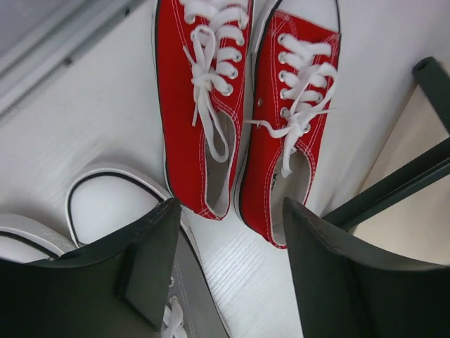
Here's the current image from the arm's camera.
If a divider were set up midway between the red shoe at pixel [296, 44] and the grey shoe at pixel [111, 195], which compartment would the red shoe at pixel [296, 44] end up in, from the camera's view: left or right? Right
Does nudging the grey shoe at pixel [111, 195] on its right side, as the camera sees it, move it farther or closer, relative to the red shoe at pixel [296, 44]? Farther
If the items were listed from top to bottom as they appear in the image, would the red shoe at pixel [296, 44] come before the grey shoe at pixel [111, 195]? Yes
